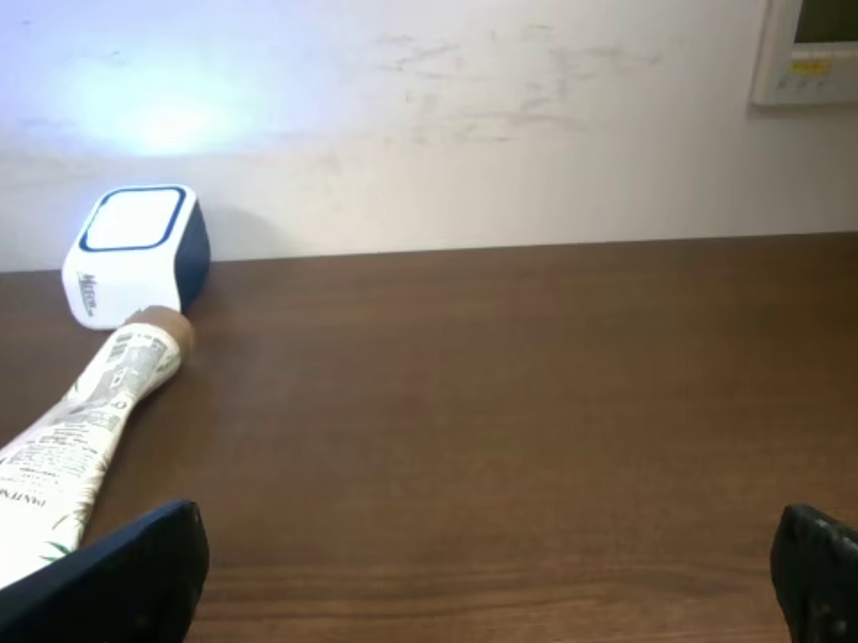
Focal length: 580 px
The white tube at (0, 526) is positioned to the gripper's left.
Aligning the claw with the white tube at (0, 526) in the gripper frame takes 24 cm left and 14 cm down.
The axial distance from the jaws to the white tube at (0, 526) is 14 cm.
